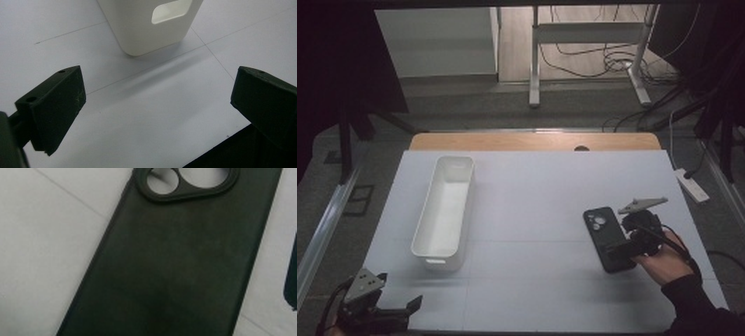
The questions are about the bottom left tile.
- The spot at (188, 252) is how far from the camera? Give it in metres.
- 0.160 metres
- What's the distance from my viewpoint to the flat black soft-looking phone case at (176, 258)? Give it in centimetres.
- 15.9 centimetres
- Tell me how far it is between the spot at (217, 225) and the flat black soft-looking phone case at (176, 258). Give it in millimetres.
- 29 millimetres
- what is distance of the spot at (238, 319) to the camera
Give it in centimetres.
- 16.4 centimetres
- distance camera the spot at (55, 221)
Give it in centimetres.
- 16.9 centimetres
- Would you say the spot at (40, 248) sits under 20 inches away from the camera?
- yep
